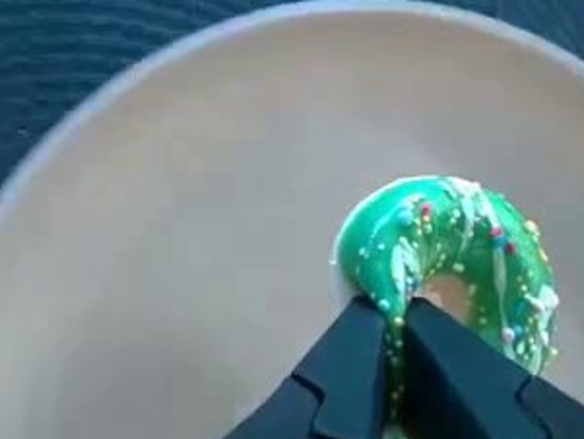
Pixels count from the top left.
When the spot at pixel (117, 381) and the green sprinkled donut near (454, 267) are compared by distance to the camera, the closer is the green sprinkled donut near (454, 267).
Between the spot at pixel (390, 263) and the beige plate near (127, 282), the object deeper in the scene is the beige plate near (127, 282).
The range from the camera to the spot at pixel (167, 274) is 0.156 metres.
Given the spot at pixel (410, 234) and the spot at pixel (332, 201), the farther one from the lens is the spot at pixel (332, 201).
